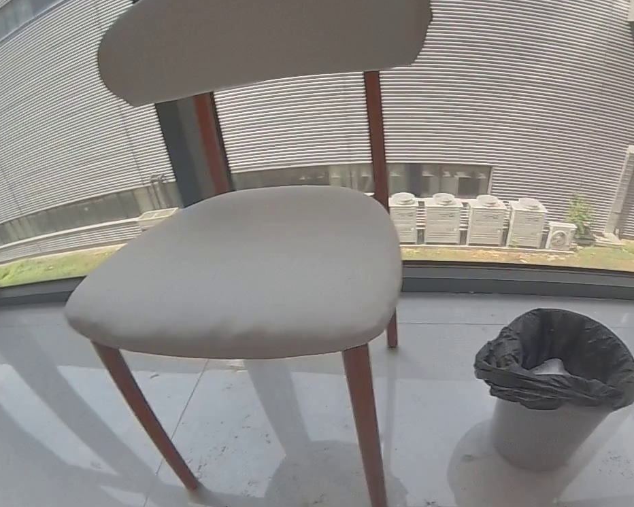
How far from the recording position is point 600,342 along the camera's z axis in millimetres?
465

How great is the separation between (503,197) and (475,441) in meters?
0.66

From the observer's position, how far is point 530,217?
90.9 cm

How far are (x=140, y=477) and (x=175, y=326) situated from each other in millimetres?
538

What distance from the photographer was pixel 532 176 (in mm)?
855

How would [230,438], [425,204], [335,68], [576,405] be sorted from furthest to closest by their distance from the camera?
[425,204] > [230,438] > [335,68] > [576,405]

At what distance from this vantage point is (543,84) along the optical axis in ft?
2.44

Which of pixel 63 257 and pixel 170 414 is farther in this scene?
pixel 63 257

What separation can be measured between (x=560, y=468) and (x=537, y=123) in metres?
0.81

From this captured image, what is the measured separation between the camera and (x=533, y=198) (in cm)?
88.1

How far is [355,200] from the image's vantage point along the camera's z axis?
0.52 metres

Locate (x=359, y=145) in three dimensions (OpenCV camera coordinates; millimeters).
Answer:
(105, -285, 936)

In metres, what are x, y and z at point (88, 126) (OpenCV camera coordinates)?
(-0.686, -0.404, 0.999)

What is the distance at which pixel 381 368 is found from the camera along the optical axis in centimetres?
77.7

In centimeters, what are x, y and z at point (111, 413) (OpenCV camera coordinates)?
(-52.4, 36.1, 76.8)

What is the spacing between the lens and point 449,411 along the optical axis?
25.12 inches

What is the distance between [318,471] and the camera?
0.57m

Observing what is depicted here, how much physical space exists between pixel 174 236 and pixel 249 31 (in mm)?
283

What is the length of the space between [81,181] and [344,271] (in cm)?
112.8

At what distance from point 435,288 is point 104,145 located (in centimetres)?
107.3

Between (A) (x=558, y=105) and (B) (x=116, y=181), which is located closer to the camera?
(A) (x=558, y=105)

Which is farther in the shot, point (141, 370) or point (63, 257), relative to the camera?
point (63, 257)

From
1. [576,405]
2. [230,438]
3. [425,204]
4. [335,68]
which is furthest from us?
[425,204]
